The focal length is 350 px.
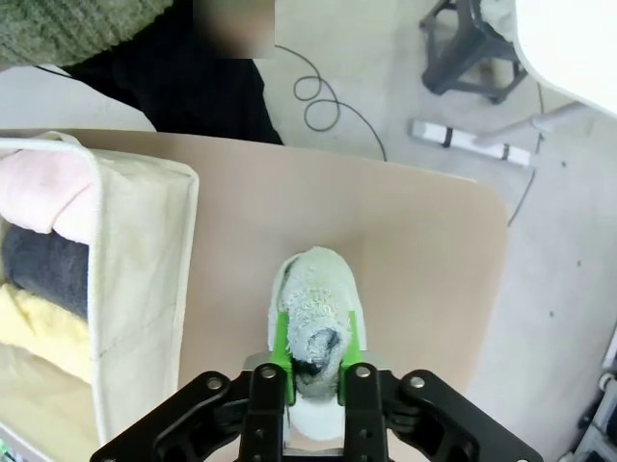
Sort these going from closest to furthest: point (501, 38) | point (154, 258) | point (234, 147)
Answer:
point (154, 258), point (234, 147), point (501, 38)

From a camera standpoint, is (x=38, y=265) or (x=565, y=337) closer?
(x=38, y=265)

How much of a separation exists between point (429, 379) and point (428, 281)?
0.222m

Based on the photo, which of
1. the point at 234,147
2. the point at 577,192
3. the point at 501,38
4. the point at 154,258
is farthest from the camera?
the point at 577,192

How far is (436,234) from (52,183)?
1.141 feet

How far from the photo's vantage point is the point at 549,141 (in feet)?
3.603

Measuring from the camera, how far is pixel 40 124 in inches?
48.46

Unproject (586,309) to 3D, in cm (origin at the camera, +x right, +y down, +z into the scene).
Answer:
(120.1, 30.4, 115.4)

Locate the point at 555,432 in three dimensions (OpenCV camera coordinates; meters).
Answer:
(1.220, 0.958, 1.226)

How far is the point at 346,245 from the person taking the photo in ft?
1.027

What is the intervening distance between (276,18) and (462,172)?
2.914 feet

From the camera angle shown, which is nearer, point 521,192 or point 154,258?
point 154,258

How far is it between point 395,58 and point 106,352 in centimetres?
125.7

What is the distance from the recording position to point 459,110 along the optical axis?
3.689 feet

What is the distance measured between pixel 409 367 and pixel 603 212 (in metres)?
1.409

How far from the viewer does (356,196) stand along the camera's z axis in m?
0.308

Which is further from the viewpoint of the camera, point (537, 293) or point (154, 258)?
point (537, 293)

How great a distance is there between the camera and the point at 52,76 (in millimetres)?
1199

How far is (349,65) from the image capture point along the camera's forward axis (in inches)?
44.81

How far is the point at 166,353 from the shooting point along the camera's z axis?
12.18 inches

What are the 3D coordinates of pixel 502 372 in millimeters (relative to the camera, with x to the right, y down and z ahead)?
(794, 548, 1211)

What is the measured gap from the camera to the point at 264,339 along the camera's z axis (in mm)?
331

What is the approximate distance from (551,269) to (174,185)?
1396mm
